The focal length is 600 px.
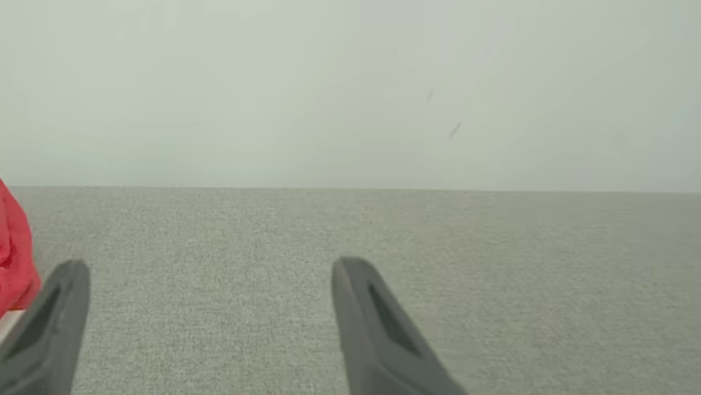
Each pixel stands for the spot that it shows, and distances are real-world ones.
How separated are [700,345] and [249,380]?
0.753 feet

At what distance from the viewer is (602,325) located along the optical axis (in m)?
0.338

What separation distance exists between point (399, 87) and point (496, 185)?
16.5cm

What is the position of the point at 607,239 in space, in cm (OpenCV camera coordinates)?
(16.7, 3.0, 44.1)

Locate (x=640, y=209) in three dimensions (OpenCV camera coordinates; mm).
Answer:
(212, 12, 504)

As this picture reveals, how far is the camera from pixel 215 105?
61.0 centimetres

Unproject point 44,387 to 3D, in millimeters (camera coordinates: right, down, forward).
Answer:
(-42, 26, 74)

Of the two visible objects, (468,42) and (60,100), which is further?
(468,42)

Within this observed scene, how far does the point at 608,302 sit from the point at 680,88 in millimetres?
451

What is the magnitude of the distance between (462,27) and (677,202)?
25.2cm

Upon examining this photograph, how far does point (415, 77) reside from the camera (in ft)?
2.139

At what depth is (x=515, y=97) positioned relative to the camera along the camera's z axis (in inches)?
26.99

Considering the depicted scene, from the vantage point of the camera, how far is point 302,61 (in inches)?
24.28

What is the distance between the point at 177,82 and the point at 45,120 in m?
0.143

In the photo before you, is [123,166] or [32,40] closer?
[32,40]

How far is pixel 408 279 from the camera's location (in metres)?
0.354

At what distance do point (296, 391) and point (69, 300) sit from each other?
0.183 metres

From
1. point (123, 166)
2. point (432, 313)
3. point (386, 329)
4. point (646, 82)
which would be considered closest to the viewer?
point (386, 329)

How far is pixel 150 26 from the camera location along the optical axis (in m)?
0.567

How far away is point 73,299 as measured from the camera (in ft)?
0.295

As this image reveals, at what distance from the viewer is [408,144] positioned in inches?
26.72

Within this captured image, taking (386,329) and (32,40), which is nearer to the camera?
(386,329)

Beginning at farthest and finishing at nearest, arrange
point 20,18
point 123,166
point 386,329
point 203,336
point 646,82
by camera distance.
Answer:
point 646,82
point 123,166
point 20,18
point 203,336
point 386,329
